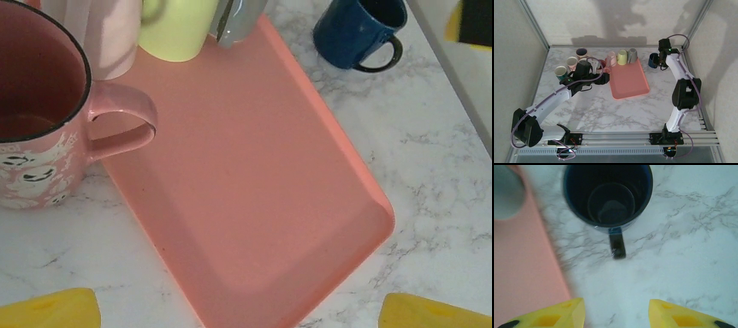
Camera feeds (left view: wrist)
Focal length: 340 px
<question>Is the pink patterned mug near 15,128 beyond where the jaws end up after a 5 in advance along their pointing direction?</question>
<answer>Yep</answer>
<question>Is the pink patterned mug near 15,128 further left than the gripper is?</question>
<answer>Yep</answer>
